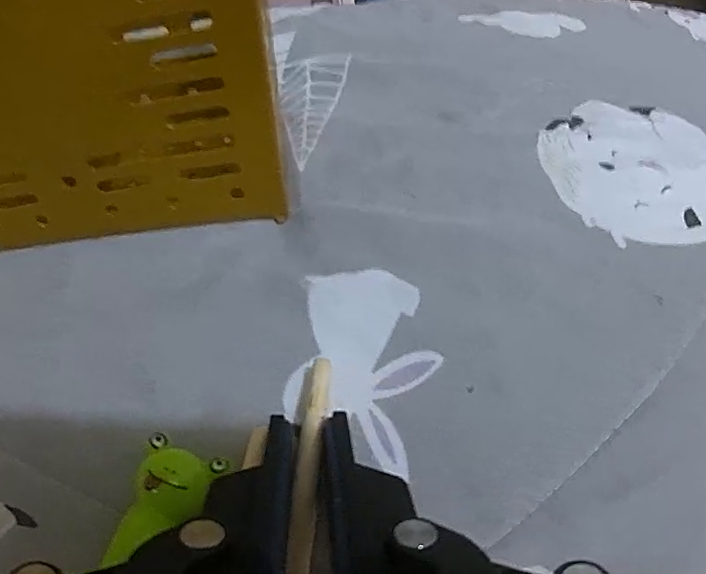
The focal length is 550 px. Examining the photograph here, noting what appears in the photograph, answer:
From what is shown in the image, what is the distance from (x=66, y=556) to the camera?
0.108 metres

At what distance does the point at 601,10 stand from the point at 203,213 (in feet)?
1.010

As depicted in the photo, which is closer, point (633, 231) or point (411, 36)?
point (633, 231)

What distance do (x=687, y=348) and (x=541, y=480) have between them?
0.223ft

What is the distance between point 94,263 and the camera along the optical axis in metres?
0.174

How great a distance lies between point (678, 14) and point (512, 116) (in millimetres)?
253

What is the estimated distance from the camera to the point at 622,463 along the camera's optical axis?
0.407ft

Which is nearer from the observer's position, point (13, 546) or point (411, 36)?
point (13, 546)

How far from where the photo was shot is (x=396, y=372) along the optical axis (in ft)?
0.474

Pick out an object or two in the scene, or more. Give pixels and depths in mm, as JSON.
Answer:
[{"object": "green frog-handled utensil", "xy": [166, 490], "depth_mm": 111}]

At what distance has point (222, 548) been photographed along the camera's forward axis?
70 mm

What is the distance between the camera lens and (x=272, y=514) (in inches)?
3.14

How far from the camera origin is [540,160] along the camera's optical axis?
0.203m

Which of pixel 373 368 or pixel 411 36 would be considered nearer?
pixel 373 368

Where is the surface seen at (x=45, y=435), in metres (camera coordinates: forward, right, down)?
(0.130, -0.084, 0.041)

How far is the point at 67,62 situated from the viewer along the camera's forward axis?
0.134 m

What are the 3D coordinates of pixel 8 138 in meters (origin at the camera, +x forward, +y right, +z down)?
(0.148, -0.111, -0.049)

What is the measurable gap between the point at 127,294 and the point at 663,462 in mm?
166
